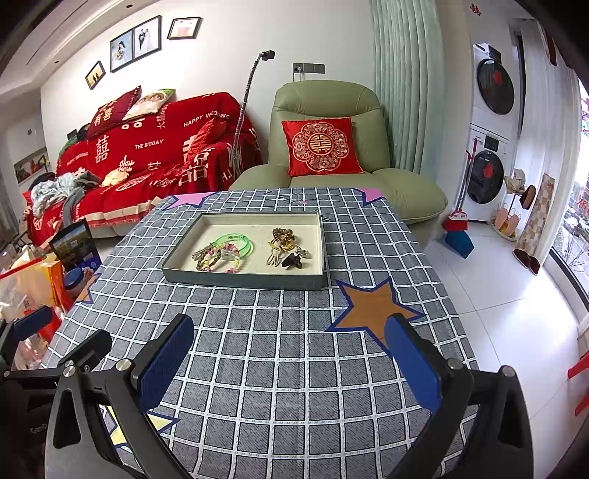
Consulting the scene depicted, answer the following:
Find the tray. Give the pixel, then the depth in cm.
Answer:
[243, 282], 36.5 cm

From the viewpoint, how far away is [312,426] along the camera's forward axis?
19.6 centimetres

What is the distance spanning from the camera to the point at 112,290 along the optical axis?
364 millimetres

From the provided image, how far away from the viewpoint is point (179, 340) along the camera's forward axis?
0.090m

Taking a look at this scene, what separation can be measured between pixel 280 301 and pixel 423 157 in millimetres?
1185

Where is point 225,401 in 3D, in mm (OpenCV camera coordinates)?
(-76, 180, 222)

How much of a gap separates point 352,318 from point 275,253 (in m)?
0.199

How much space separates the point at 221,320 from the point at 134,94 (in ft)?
7.745

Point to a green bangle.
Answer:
(237, 241)

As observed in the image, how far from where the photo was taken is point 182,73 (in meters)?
1.387

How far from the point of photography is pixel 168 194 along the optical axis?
1131 mm

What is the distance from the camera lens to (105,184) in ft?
4.551

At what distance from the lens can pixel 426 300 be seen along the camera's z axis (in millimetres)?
330

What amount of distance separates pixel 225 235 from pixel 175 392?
0.331m

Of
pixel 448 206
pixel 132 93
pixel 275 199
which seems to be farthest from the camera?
pixel 132 93

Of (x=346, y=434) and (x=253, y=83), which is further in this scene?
(x=253, y=83)

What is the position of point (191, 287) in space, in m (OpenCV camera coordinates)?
(-0.174, 0.064, 0.379)

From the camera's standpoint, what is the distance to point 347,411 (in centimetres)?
20.8

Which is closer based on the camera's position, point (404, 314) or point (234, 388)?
point (234, 388)
